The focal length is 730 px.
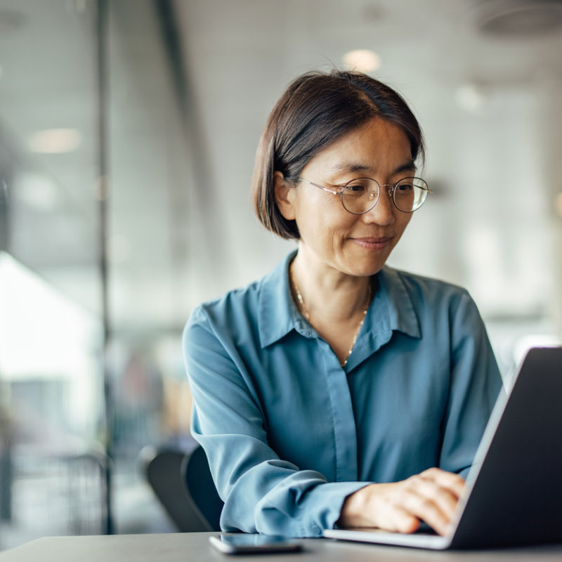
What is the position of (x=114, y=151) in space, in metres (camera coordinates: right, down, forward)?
(-0.80, -0.62, 3.51)

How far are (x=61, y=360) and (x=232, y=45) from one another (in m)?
2.45

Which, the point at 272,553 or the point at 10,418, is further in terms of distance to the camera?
the point at 10,418

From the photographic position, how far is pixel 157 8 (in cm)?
395

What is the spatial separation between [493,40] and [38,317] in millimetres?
3288

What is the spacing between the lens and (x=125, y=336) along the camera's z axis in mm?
3943

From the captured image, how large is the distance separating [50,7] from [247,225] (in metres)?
6.60

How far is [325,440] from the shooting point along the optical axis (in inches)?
48.4

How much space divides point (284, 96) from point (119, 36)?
2394 millimetres

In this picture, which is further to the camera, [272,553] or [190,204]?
[190,204]

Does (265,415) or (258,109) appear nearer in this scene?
(265,415)

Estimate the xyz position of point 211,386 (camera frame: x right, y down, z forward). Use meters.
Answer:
(-0.12, 0.17, 1.20)

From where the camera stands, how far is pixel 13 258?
6.47ft

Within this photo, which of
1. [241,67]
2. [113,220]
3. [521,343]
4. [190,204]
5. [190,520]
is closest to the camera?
[190,520]

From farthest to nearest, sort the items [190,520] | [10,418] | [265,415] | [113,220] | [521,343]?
[521,343], [113,220], [10,418], [190,520], [265,415]

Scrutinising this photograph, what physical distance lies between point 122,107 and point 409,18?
173cm

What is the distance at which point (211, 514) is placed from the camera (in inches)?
53.6

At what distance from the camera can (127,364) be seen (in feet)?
13.0

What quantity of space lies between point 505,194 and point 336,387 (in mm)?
7180

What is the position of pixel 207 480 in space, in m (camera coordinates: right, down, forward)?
(-0.14, 0.38, 1.38)

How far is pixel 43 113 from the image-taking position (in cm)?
245

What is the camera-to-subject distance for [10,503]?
6.47 feet

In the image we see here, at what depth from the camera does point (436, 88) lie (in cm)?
518
